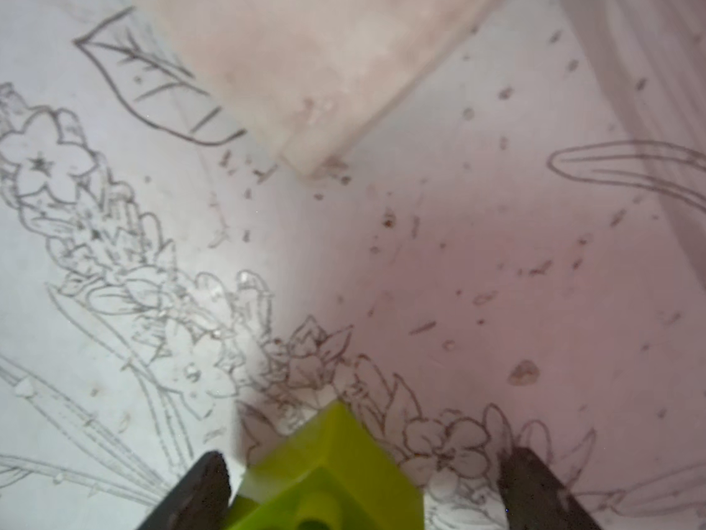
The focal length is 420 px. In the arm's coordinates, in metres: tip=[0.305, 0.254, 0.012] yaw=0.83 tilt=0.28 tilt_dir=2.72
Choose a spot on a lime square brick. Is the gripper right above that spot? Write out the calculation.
Lime square brick: at (328, 518)
Spot straight below the gripper: (367, 476)
Gap right in the image ≈ -0.005 m
Gap up in the image ≈ 0.006 m, after correcting for the viewing angle (in raw pixels, the point is below the landing spot)
Image right, in the arm's axes = (cos(yaw), sin(yaw)) = (cos(0.83), sin(0.83)) = (0.675, 0.738)
Image up, in the arm's axes = (-sin(yaw), cos(yaw)) = (-0.738, 0.675)
Move = gap right · image right + gap up · image up = -0.005 · (0.675, 0.738) + 0.006 · (-0.738, 0.675) = (-0.008, 0.000) m
Target = tip + move = (0.305, 0.254) + (-0.008, 0.000) = (0.297, 0.254) m
Length of the move = √((-0.008)² + 0.000²) = 0.008 m
Lined up (within 0.02 m)? 0.008 < 0.02, so yes
